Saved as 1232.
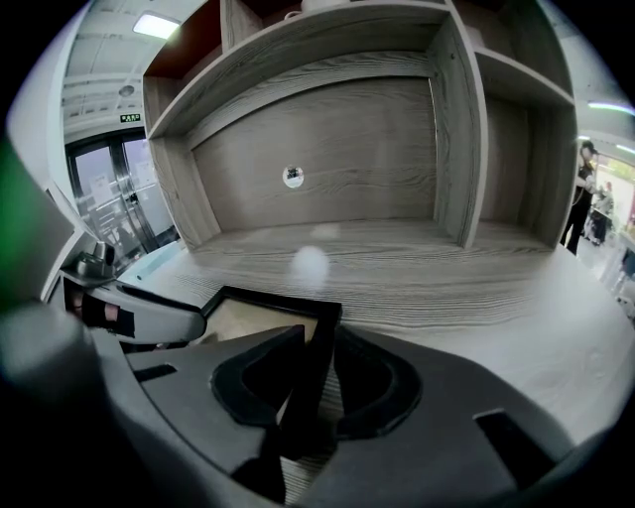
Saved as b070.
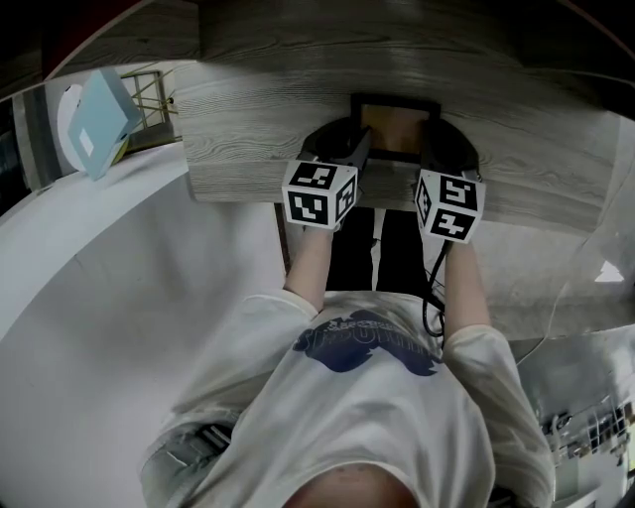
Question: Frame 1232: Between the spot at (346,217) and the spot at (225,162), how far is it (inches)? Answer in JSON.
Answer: {"result_in": 13.6}

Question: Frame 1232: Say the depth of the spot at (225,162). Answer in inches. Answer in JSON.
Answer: {"result_in": 12.6}

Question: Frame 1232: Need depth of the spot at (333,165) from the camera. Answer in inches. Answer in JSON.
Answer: {"result_in": 10.9}

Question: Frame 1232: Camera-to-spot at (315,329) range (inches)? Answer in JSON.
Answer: {"result_in": 4.5}

